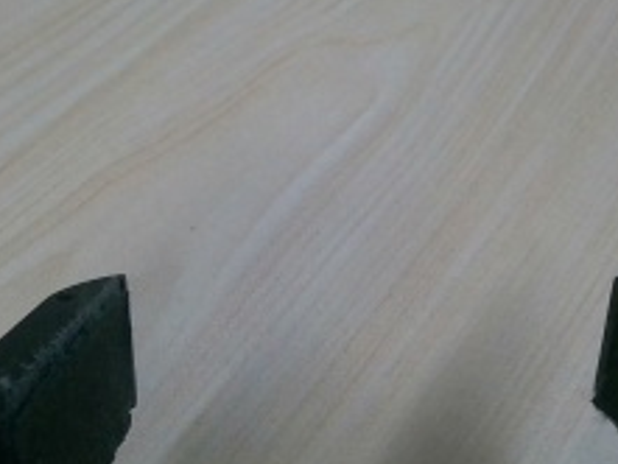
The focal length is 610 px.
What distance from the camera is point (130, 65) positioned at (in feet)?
0.559

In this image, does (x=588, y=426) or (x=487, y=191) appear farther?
(x=487, y=191)

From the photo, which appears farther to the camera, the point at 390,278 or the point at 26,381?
the point at 390,278

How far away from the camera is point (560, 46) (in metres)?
0.177

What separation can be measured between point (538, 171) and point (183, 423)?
0.345 ft

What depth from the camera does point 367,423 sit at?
122 millimetres

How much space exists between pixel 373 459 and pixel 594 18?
0.479 ft

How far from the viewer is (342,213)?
0.147 metres

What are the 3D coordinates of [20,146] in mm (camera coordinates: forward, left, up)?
(156, 73, 22)

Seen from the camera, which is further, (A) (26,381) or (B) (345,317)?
(B) (345,317)

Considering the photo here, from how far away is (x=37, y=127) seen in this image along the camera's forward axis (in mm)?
159

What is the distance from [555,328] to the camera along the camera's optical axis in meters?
0.133

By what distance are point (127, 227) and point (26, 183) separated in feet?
0.096

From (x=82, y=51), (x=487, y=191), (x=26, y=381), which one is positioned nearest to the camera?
(x=26, y=381)

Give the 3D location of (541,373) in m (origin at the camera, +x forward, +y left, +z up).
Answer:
(0.128, -0.050, -0.030)

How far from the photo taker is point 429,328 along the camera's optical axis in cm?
13.3

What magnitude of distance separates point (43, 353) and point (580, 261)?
0.119 m

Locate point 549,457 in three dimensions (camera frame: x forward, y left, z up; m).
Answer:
(0.119, -0.049, -0.045)

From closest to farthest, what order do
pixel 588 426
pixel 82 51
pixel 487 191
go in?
1. pixel 588 426
2. pixel 487 191
3. pixel 82 51

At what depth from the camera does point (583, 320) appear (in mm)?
134

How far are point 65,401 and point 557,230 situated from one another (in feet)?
0.386

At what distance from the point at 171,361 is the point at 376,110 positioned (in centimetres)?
8.4

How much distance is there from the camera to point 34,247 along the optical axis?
141 millimetres
